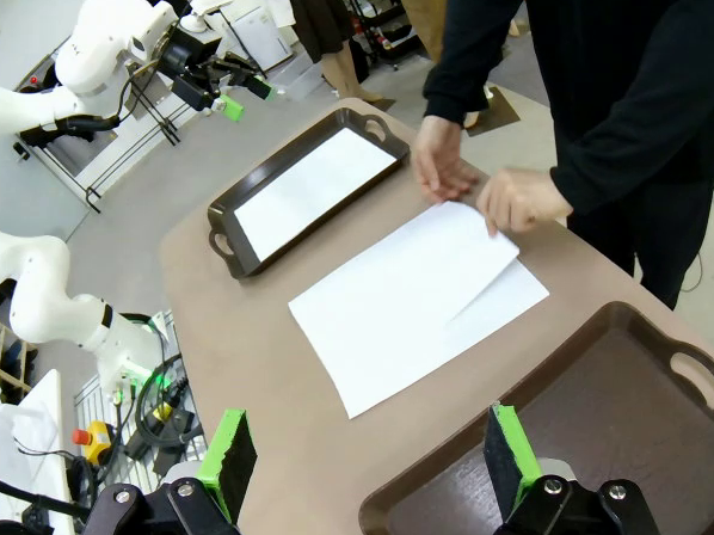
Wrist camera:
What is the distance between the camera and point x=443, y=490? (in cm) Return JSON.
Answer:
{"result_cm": 41.6}
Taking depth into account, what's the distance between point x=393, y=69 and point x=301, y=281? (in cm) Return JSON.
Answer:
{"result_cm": 261.3}
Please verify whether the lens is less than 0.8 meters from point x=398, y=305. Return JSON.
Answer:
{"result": true}
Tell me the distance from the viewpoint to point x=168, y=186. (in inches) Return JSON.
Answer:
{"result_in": 135.6}
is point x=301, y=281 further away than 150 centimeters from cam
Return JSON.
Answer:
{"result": false}
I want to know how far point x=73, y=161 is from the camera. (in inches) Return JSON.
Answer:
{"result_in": 153.8}
